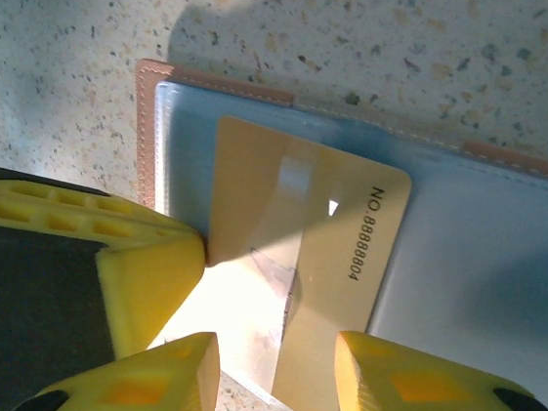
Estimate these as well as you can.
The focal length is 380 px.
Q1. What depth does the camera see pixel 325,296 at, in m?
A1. 0.103

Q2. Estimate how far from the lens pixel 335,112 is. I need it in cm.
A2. 9.8

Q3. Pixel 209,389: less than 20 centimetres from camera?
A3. Yes

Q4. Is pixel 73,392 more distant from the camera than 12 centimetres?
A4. No

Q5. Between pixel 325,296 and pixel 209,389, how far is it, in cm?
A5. 3.8

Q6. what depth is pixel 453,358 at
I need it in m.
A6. 0.088

